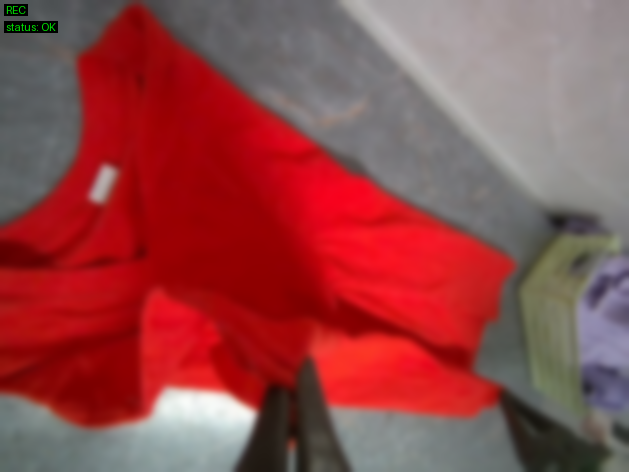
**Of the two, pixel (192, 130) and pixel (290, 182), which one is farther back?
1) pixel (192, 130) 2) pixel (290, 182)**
2

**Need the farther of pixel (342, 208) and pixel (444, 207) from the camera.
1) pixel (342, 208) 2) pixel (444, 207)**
2

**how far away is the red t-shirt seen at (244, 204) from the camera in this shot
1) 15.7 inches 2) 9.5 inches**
2

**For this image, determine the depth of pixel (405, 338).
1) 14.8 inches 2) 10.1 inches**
1

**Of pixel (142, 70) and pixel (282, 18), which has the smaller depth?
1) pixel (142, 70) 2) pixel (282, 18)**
1

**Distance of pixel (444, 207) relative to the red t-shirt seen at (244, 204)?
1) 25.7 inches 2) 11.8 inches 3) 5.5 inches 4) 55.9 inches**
2

